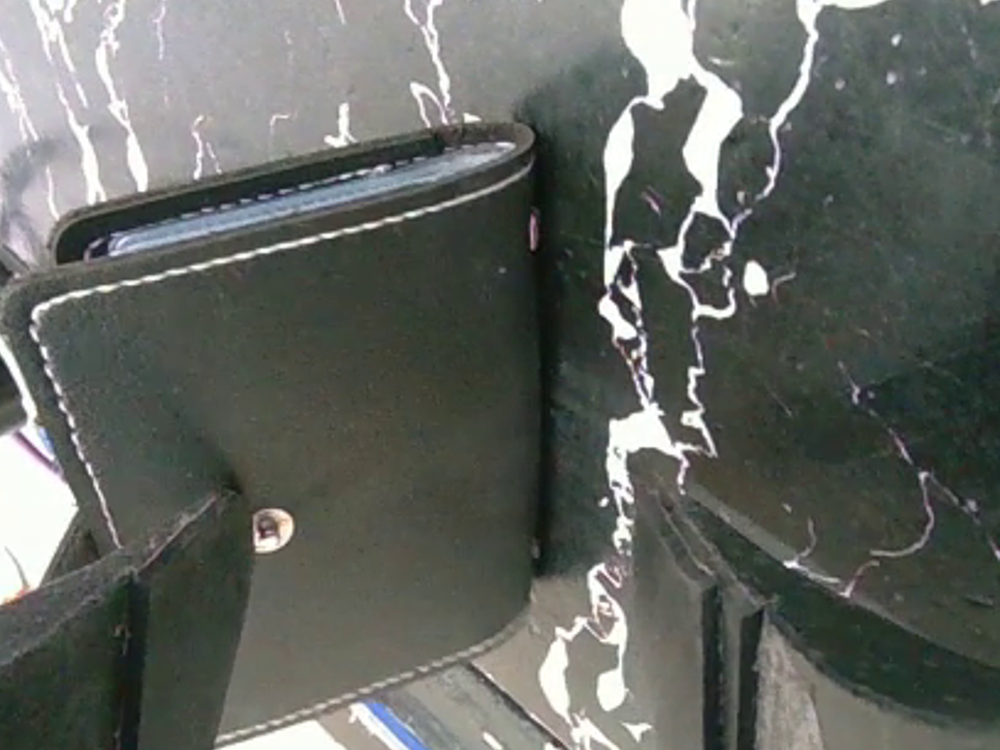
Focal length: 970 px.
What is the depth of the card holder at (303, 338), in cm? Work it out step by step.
Physical size ≈ 7.5 cm
Edge pixels: (76, 493), (535, 384)
Size in the image = √((535 - 76)² + (493 - 384)²) = 472 px
Depth = focal length · physical size / size in the image = 970 · 7.5 / 472 = 15.4 cm
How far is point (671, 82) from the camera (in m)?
0.128
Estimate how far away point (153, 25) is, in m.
0.221
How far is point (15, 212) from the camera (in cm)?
36.0
